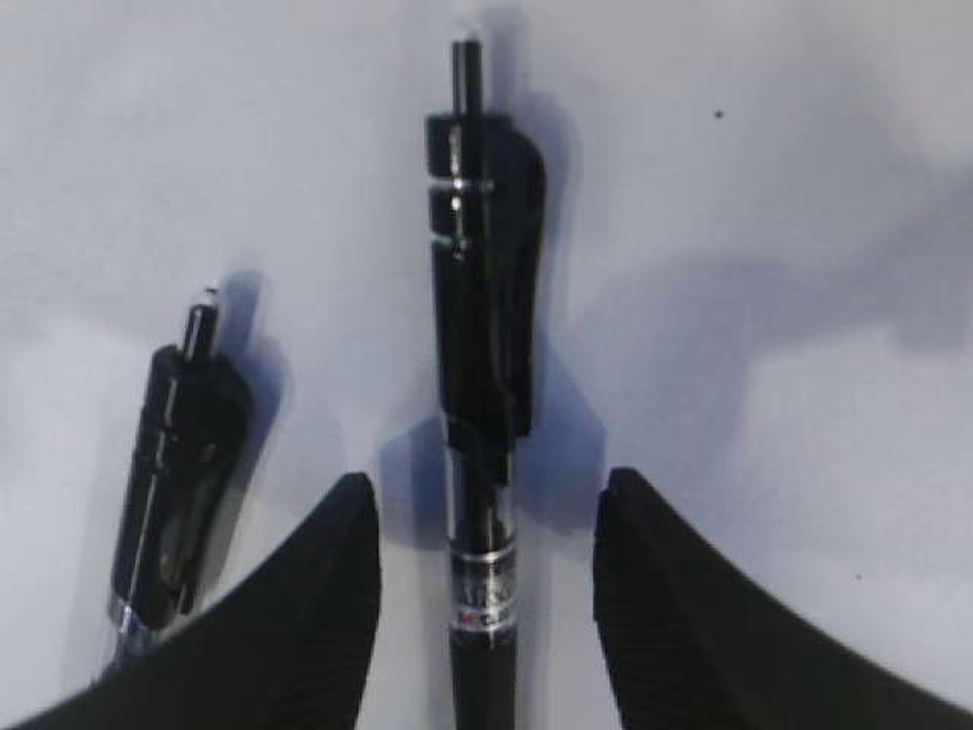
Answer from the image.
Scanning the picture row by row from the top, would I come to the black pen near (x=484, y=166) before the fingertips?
Yep.
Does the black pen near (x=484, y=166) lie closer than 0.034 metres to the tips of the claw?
Nope.
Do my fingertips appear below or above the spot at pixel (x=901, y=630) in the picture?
Above.
